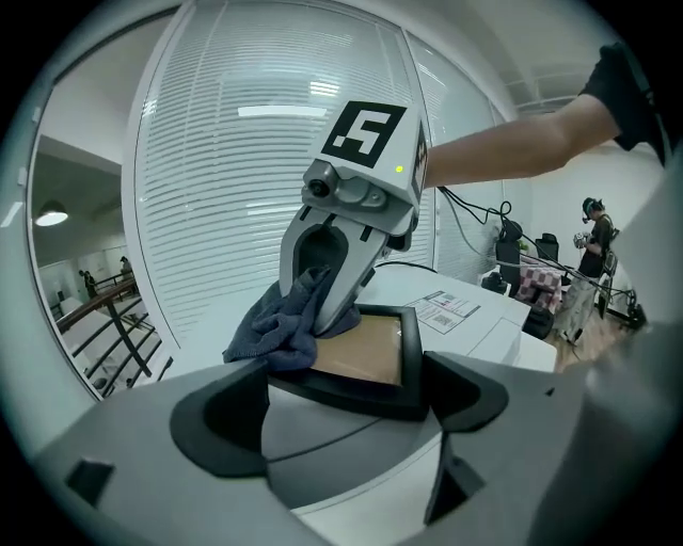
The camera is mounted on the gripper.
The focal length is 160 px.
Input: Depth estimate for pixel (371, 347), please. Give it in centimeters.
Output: 11.3
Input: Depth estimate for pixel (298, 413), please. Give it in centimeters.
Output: 7.6
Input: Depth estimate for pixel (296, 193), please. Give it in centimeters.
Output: 43.3
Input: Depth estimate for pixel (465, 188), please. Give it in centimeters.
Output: 76.7
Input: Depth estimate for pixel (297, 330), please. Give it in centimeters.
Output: 10.5
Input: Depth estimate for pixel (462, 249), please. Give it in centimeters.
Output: 88.1
